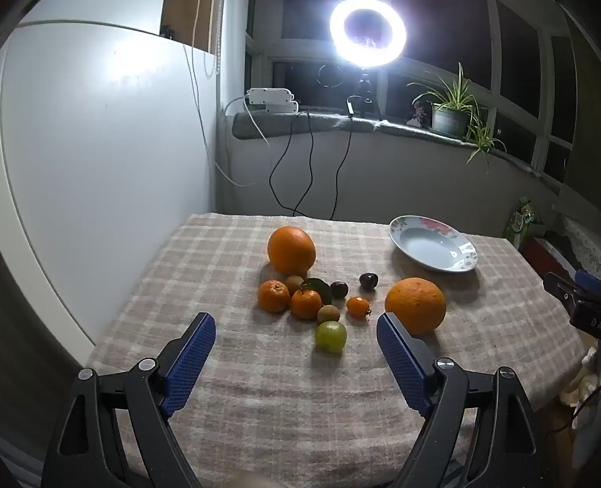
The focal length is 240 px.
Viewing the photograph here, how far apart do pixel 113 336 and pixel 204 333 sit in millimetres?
234

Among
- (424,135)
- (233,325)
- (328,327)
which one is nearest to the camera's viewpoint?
(328,327)

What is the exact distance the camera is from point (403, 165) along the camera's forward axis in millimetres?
682

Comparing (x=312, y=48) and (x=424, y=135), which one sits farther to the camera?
(x=312, y=48)

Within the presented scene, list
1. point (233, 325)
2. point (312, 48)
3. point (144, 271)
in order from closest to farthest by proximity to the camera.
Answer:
1. point (233, 325)
2. point (144, 271)
3. point (312, 48)

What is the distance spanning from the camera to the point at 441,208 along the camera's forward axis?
755 millimetres

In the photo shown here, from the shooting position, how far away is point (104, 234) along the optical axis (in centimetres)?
24.5

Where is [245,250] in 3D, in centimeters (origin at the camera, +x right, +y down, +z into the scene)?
(-8.9, 1.1, 38.4)

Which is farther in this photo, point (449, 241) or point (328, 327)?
point (449, 241)

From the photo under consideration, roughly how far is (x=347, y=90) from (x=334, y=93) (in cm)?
8.2

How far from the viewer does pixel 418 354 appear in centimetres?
7.5

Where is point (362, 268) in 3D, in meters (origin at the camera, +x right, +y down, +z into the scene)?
(0.096, 0.037, 0.359)

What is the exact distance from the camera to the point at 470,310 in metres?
0.280

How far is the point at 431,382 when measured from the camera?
2.45 inches

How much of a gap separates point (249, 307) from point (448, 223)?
821mm

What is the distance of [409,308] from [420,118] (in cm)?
138.1

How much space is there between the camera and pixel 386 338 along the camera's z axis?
3.89 inches

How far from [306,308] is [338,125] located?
0.555m

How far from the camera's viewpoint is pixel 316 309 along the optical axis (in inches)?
10.49

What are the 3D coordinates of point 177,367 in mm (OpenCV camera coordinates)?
(-43, 43, 68)

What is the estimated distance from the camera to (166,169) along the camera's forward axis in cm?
40.1

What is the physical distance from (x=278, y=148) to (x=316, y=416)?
65.8 centimetres

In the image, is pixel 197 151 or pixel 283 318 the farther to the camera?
pixel 197 151
